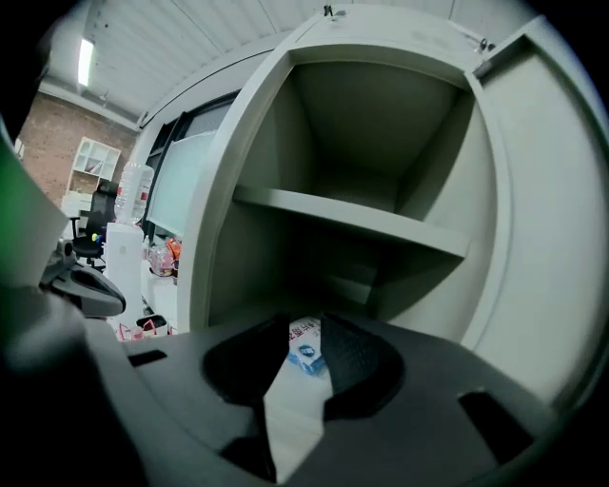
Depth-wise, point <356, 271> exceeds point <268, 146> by 26 cm.
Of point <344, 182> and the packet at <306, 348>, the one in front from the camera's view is the packet at <306, 348>.
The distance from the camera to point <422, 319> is 14 cm.
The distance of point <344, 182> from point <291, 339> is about 49 cm.
